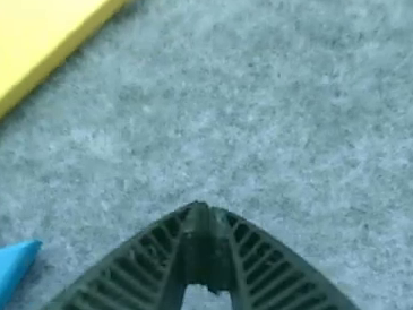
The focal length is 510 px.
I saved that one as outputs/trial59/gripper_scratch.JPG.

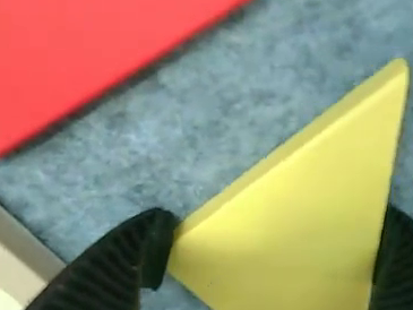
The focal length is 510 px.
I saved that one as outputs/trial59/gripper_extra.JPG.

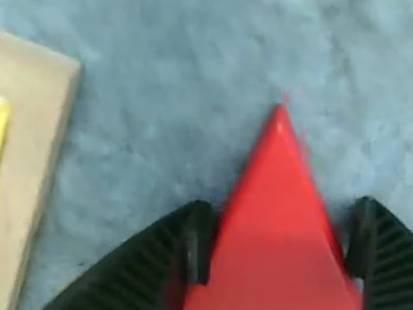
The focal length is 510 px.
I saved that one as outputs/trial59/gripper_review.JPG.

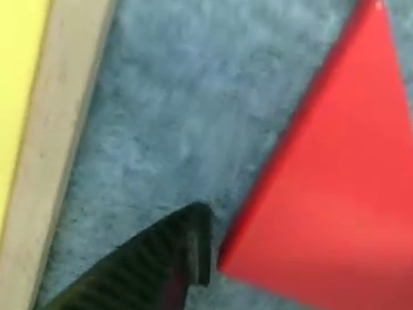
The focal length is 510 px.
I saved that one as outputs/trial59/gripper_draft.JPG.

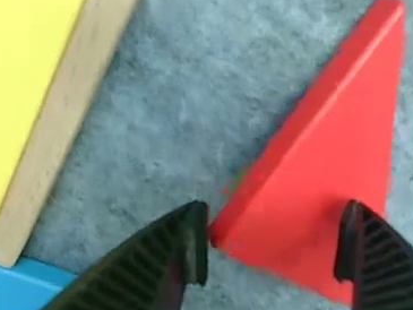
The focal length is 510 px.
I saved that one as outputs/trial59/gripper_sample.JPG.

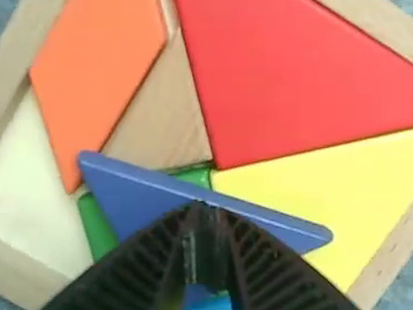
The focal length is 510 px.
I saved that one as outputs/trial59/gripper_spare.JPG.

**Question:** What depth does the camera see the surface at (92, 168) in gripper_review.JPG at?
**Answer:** Depth: 12 centimetres.

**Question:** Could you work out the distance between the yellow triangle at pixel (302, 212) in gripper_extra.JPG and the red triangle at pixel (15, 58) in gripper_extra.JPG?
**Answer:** About 6 centimetres, straight-line.

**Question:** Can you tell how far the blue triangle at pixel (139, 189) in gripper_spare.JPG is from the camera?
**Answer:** Estimated at 12 centimetres.

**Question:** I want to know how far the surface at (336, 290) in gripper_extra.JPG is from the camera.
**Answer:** I'd say 11 centimetres.

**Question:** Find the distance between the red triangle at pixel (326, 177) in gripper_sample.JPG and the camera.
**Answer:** 12 centimetres, roughly.

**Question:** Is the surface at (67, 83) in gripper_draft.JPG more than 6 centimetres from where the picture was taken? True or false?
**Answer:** True.

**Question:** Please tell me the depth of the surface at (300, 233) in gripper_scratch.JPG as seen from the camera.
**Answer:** About 16 centimetres.

